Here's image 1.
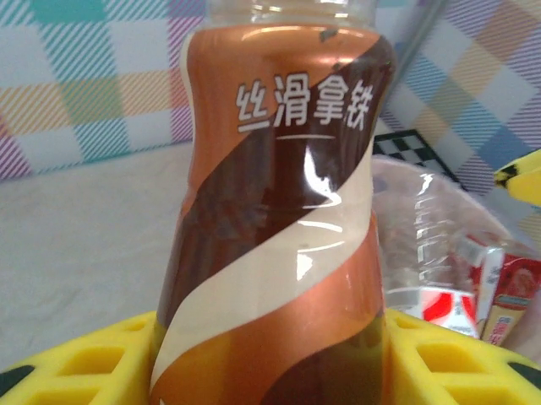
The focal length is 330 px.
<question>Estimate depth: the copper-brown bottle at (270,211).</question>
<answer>5.9 cm</answer>
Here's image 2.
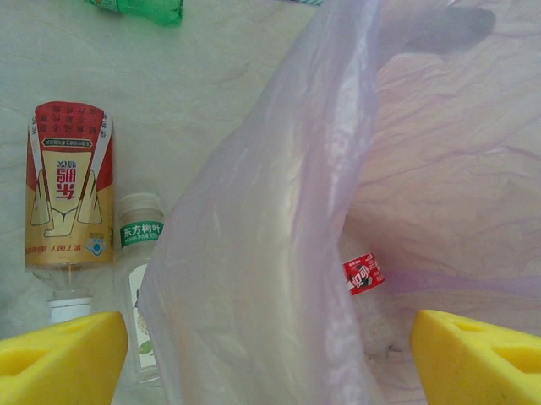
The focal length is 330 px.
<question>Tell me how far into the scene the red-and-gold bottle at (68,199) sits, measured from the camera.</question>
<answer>26.2 cm</answer>
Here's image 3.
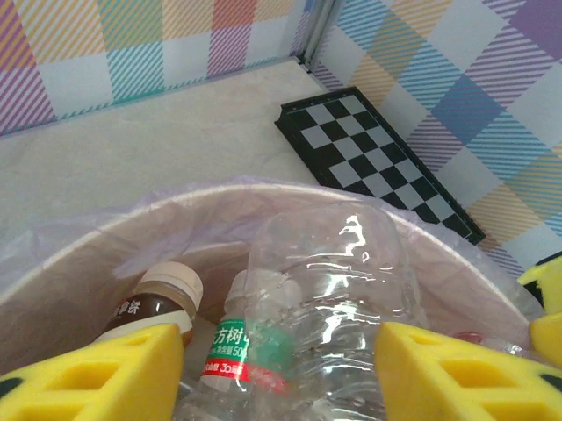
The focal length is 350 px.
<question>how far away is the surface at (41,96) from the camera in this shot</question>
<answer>46.7 cm</answer>
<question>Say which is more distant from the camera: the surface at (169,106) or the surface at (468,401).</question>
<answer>the surface at (169,106)</answer>
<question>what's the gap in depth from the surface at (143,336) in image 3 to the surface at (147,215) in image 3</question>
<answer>6.2 cm</answer>
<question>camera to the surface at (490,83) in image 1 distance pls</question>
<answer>71.0 cm</answer>
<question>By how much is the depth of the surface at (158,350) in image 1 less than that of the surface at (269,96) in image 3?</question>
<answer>57.3 cm</answer>
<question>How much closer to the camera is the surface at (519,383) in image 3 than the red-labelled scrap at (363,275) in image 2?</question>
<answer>26.7 cm</answer>
